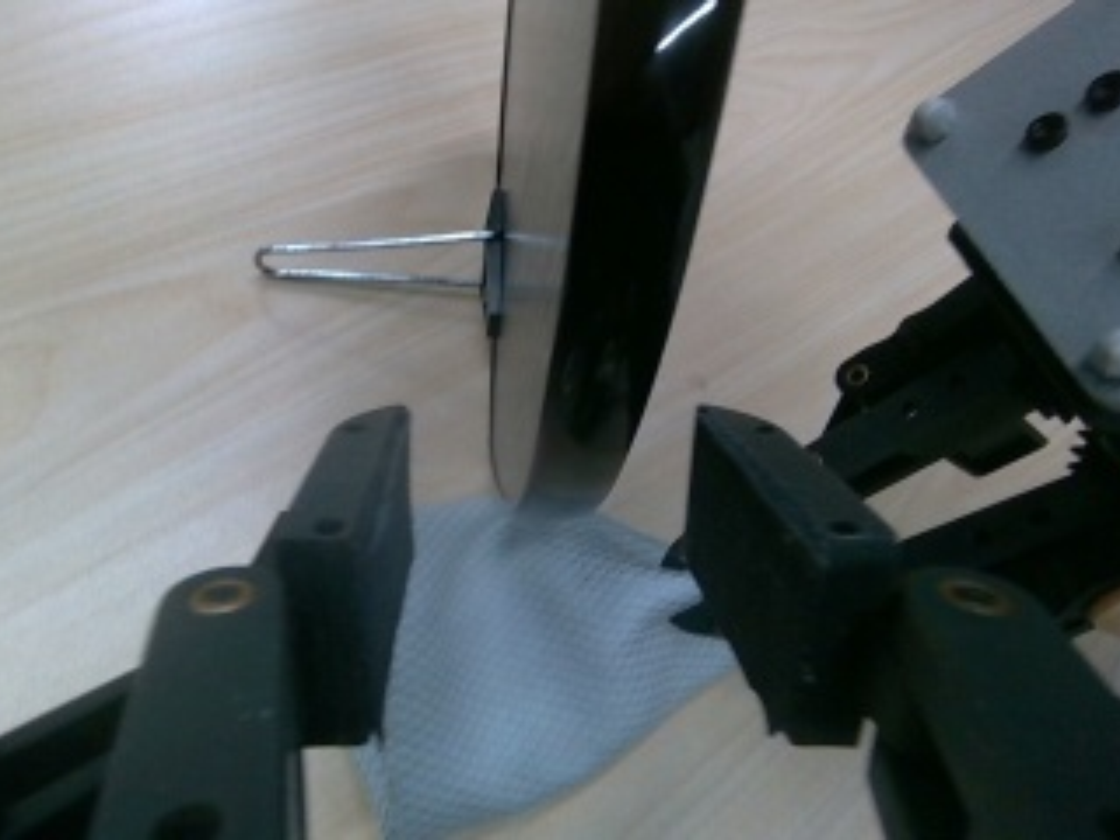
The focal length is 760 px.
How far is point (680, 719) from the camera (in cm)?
20.7
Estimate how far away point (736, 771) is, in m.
0.205
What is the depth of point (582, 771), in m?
0.184
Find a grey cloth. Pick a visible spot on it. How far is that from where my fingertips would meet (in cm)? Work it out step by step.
Where the fingertips would meet: at (541, 470), depth ~ 11.4 cm
Grey cloth: at (544, 663), depth ~ 18.7 cm
Ahead = object depth - fingertip depth = 18.7 - 11.4 = 7.3 cm
Right of the fingertips ~ 0.7 cm
Down from the fingertips ~ 5.2 cm
Straight-line distance = sqrt(ahead**2 + right**2 + down**2) = sqrt(7.3**2 + 0.7**2 + 5.2**2) = 9.0 cm
